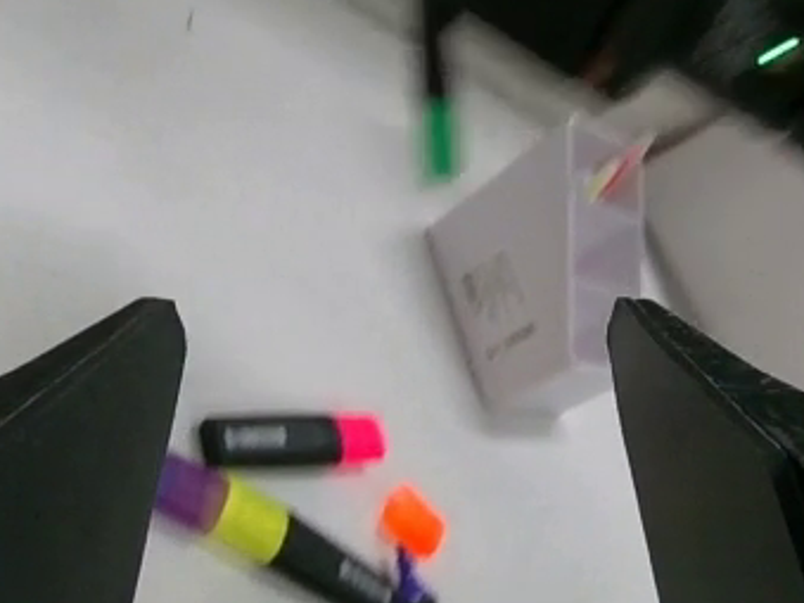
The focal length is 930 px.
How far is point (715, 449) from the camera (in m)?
0.097
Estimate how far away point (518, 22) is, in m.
0.355
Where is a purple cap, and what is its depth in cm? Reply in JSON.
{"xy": [193, 492], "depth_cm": 37.6}
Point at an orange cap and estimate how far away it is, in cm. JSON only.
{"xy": [409, 521], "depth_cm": 46.6}
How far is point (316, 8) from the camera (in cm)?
70.6
